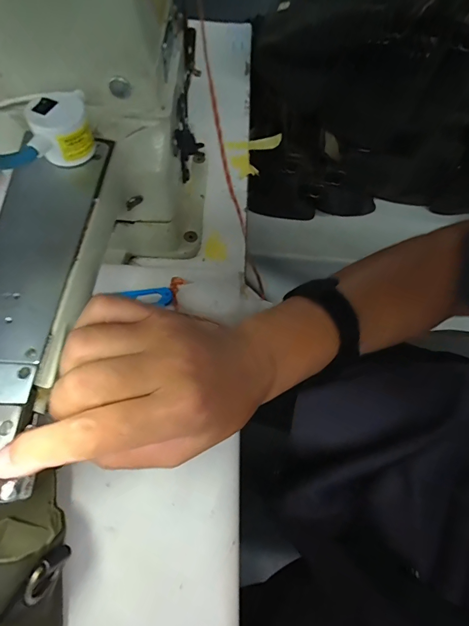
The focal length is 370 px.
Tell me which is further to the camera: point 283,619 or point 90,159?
point 283,619

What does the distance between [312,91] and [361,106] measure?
0.235ft

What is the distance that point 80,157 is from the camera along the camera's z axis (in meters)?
0.251

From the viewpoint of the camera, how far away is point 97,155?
261 millimetres

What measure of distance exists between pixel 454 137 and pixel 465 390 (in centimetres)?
37.9

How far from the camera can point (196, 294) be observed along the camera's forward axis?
1.201ft

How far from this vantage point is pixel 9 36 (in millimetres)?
243

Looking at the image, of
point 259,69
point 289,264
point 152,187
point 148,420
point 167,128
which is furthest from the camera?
point 289,264

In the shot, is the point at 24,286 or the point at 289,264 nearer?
the point at 24,286

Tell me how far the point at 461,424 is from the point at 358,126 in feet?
1.386

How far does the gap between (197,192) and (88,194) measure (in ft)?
0.703

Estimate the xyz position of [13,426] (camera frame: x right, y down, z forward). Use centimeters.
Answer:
(-10.9, 5.6, 18.1)

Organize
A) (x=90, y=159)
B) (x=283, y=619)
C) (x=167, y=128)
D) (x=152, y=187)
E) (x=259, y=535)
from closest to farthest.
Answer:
(x=90, y=159) < (x=167, y=128) < (x=152, y=187) < (x=283, y=619) < (x=259, y=535)

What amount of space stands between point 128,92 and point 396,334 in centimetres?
28.4

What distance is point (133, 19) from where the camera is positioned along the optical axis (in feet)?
0.739

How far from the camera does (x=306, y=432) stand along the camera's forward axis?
0.474m

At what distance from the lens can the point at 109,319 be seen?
0.195m

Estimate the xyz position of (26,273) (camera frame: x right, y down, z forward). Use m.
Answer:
(-0.124, -0.023, 0.217)

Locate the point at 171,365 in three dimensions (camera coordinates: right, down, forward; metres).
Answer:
(-0.031, 0.026, 0.181)

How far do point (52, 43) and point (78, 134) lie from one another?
0.067 meters

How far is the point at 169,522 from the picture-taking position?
11.28 inches

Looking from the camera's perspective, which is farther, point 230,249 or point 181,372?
point 230,249

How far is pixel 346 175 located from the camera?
1.975ft
